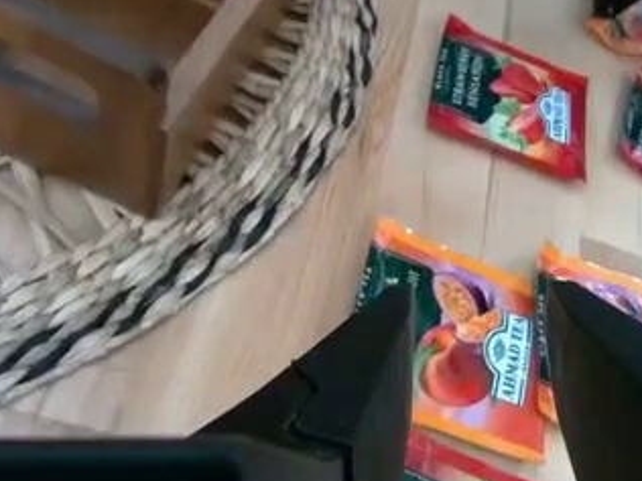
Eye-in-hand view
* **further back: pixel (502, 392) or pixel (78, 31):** pixel (502, 392)
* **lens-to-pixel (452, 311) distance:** 224 mm
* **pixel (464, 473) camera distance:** 202 mm
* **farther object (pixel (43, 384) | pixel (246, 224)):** pixel (246, 224)
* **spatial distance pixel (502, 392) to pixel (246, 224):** 100 mm
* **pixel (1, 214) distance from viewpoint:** 202 mm
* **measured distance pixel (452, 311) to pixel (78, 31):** 140 mm
